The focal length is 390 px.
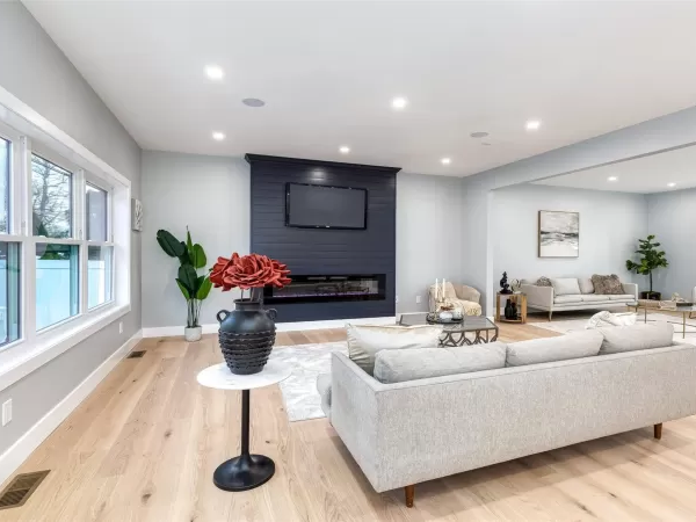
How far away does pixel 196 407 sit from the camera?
3072 mm

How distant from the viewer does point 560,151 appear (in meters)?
5.04

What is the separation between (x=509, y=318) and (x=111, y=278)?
5.97 meters

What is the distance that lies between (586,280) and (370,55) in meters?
7.12

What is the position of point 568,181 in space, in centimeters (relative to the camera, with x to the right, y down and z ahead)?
(425, -152, 723)

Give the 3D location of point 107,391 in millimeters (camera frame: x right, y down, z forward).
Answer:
(-2061, 1122, 3416)

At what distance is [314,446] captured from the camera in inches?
96.3

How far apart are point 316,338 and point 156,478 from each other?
3.36 m

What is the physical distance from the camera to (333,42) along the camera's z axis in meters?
2.61

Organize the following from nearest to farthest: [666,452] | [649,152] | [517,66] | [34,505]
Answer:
[34,505]
[666,452]
[517,66]
[649,152]

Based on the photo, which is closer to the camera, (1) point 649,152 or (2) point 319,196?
(1) point 649,152

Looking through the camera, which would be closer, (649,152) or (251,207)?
(649,152)

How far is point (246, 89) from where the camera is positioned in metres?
3.40

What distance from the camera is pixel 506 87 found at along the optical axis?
324 cm

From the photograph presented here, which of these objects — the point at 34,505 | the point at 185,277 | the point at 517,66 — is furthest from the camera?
the point at 185,277

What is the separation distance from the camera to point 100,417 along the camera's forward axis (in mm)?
2906

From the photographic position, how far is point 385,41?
2567 millimetres

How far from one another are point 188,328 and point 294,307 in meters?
1.49

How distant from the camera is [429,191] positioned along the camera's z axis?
7.00 metres

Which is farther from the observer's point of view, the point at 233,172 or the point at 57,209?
the point at 233,172

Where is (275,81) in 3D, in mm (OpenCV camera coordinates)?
(-593, -1482, 3224)

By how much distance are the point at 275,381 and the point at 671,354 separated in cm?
244

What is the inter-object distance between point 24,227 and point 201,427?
5.60 feet
